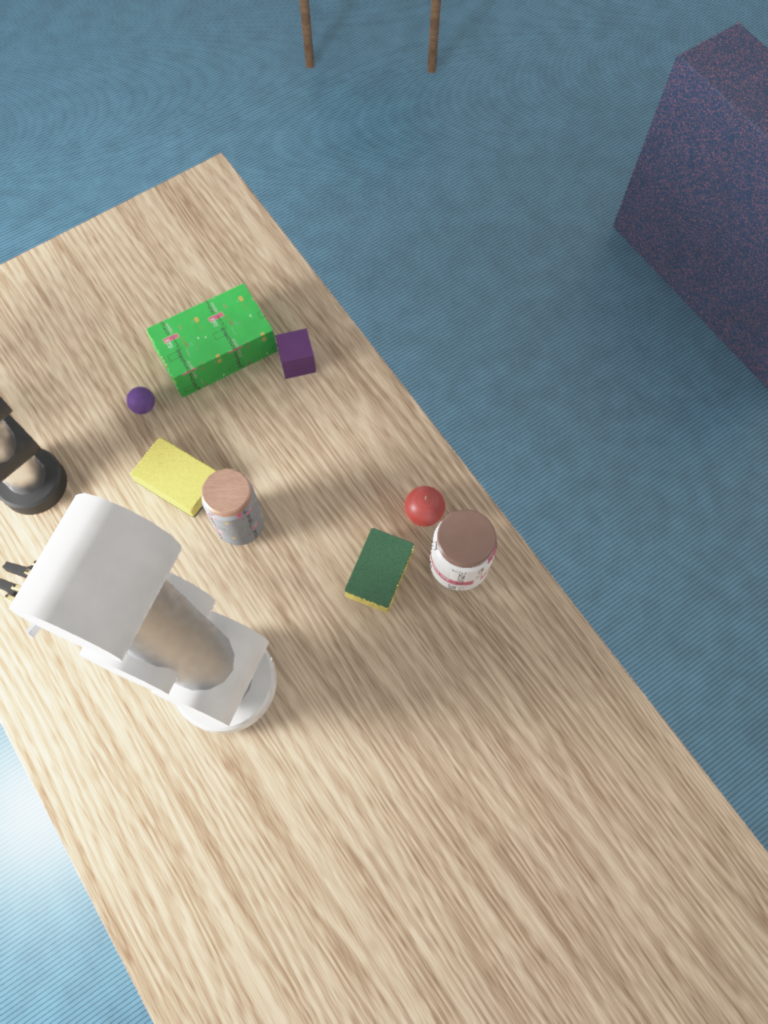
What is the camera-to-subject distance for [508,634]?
120.8 cm

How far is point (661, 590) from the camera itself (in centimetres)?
205.9

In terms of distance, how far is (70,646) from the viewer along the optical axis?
1.20 m

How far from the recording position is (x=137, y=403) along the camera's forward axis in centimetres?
129.6

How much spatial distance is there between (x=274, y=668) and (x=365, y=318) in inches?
54.43

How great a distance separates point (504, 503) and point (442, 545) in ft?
3.39

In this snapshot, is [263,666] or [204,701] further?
[263,666]

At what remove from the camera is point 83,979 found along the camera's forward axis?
1759mm

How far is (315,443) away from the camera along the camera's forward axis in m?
1.31

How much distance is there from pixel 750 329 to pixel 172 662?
1841 mm

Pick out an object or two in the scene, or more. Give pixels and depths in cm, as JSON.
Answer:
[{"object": "sponge", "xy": [379, 570], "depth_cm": 120.6}, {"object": "ball", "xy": [140, 400], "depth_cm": 129.6}]

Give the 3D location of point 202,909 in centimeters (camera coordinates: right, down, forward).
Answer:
(-23.0, 50.3, 108.0)

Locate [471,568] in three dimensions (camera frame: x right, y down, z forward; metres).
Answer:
(0.117, 0.075, 1.139)

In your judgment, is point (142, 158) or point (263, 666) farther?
point (142, 158)

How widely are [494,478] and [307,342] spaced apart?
94.9 cm

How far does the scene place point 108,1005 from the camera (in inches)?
68.59

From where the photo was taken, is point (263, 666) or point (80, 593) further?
point (263, 666)

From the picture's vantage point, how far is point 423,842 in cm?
110.9
